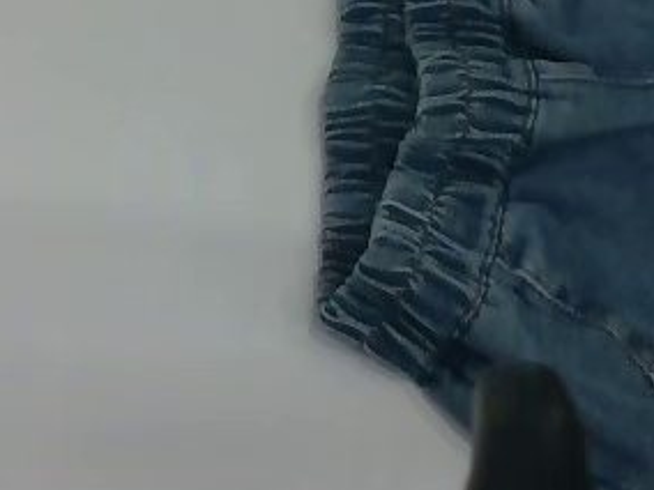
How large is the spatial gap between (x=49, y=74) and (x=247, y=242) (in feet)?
0.342

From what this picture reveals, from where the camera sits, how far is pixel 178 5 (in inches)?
22.11

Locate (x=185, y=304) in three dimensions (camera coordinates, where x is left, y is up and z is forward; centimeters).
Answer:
(4.9, -2.1, 48.8)

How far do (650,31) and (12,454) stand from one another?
11.56 inches

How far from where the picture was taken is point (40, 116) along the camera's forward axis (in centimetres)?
52.3

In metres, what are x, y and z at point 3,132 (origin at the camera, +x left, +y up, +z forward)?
(0.118, 0.041, 0.516)

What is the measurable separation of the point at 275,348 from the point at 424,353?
5.1 cm

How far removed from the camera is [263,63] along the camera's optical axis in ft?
1.811

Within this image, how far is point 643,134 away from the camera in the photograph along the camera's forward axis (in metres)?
0.528

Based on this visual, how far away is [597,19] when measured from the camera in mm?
557

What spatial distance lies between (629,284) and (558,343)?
3.8 cm

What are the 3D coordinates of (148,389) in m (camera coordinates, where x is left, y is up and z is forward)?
(0.059, -0.048, 0.469)

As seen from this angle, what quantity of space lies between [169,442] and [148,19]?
182 mm

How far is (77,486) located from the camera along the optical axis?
0.448 meters

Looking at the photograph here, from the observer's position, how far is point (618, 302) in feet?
1.617

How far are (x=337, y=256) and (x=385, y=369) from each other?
43 mm

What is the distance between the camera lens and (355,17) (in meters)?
0.555

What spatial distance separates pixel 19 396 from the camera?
0.461 meters
